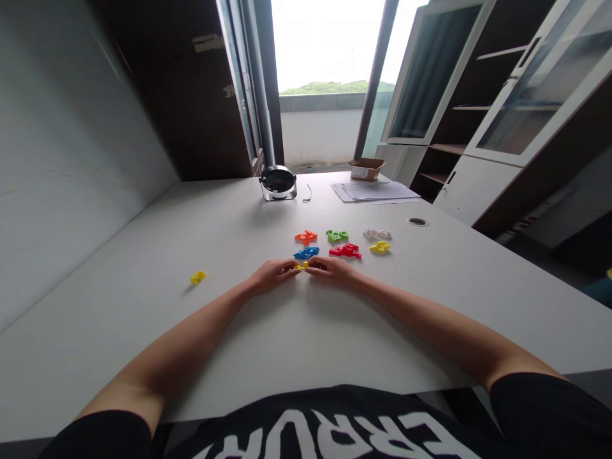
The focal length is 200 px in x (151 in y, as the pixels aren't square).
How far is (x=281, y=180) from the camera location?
80.4 cm

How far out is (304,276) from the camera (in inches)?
19.35

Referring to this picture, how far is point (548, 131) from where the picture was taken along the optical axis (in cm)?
113.5

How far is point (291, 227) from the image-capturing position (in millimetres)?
687

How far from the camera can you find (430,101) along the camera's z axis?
1.652 m

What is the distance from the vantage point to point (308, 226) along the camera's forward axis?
690 mm

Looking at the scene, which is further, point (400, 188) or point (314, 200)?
point (400, 188)

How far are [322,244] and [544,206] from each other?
71.40 inches

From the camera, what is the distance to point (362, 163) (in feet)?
3.499

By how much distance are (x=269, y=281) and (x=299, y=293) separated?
0.080 meters

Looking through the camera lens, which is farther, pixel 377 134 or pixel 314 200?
pixel 377 134

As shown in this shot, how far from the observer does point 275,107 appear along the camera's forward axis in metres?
1.675

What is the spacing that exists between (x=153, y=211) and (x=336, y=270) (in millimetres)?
809

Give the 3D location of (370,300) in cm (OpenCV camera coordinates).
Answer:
(12.6, 18.7, 40.9)

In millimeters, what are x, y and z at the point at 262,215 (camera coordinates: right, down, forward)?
(-170, -71, 764)

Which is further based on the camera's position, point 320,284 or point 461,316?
point 320,284

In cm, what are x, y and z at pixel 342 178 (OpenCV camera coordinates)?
(19.6, -36.8, 109.5)

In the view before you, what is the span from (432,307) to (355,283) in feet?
0.429

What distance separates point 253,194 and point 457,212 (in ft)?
5.486

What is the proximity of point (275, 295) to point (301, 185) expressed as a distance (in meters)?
0.765

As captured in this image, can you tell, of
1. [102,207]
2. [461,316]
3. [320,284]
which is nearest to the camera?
[461,316]

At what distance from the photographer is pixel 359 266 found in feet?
1.758

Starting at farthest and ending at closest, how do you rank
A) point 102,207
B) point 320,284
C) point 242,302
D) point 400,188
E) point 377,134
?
point 377,134 → point 400,188 → point 102,207 → point 320,284 → point 242,302
